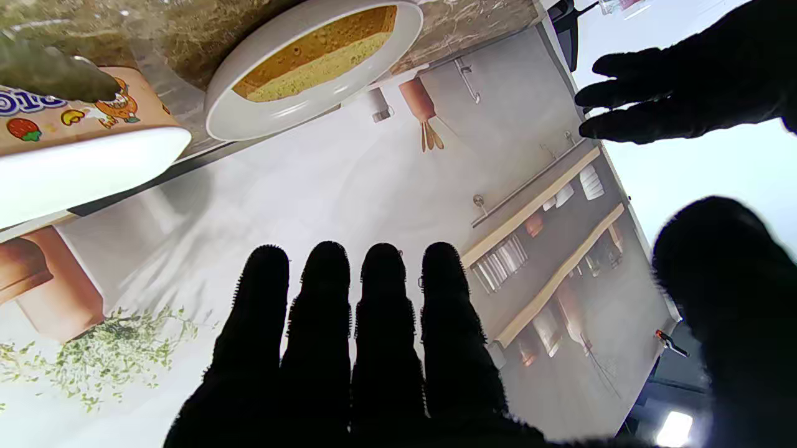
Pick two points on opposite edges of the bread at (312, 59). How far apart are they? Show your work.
Physical size ≈ 16.6 cm
Endpoints: (241, 96), (394, 19)
Size in the image = sqrt((394 - 241)^2 + (96 - 19)^2) = 171 px
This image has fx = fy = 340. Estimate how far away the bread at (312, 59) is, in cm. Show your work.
Depth = focal length * physical size / size in the image = 340 * 16.6 / 171 = 33.0 cm
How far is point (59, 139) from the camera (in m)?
0.19
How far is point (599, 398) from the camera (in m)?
0.94
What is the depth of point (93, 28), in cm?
18.8
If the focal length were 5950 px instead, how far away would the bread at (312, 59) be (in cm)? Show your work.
Depth = focal length * physical size / size in the image = 5950 * 16.6 / 171 = 577.6 cm
